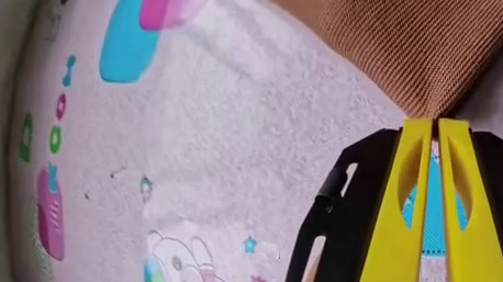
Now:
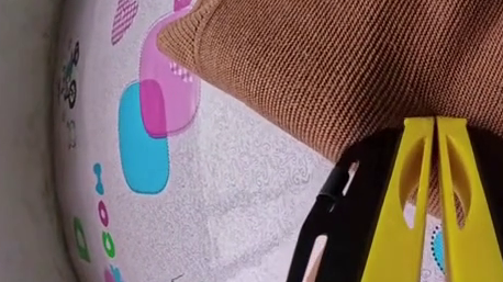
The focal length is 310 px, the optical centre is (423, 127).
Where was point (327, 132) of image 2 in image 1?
[331, 12]
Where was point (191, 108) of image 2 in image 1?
[196, 5]
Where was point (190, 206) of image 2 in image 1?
[162, 94]
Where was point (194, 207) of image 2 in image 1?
[166, 95]
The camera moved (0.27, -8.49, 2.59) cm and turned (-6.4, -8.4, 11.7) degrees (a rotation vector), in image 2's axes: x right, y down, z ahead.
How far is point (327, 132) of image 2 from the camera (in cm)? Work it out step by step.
Match in image 1: (331, 12)
Lens distortion: too large to triangulate
Depth by eye ≈ 15.7 cm
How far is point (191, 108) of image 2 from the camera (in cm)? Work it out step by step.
Match in image 1: (196, 5)
Lens distortion: too large to triangulate
Depth by eye ≈ 23.4 cm
